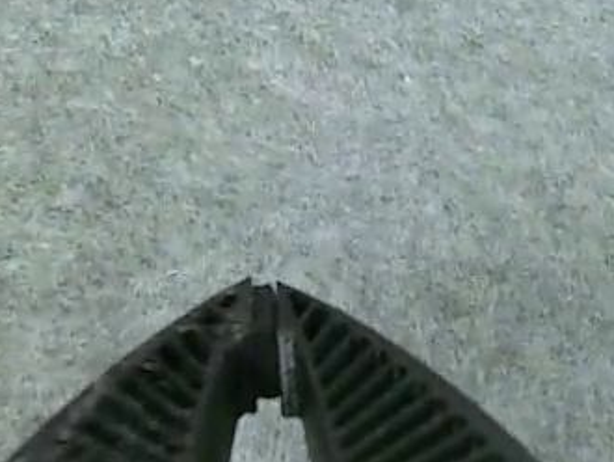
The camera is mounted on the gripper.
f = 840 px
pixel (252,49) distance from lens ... 0.247 m
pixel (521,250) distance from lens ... 0.237 m
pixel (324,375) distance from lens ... 0.113 m
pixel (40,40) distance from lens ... 0.235 m
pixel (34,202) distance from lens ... 0.216 m
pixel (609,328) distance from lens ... 0.233 m
